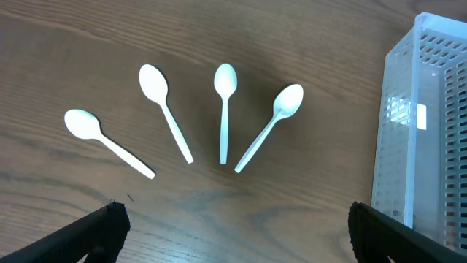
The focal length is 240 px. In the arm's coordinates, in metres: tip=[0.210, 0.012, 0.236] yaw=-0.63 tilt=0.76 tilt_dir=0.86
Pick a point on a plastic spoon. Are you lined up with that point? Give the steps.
Plastic spoon: pixel (153, 83)
Going straight down, the gripper lands at: (219, 208)
Error right in the image: about -0.108 m
Error up in the image: about 0.182 m
Image right, in the arm's axes = (cos(yaw), sin(yaw)) = (cos(-0.63), sin(-0.63)) = (0.808, -0.589)
Image up, in the arm's axes = (-sin(yaw), cos(yaw)) = (0.589, 0.808)
Move = error right * image right + error up * image up = -0.108 * (0.808, -0.589) + 0.182 * (0.589, 0.808) = (0.020, 0.211) m
Goal = tip + move = (0.210, 0.012) + (0.020, 0.211) = (0.230, 0.223) m
Length of the move = sqrt(0.020^2 + 0.211^2) = 0.212 m
Lined up (within 0.02 m)? 0.212 >= 0.02, so no
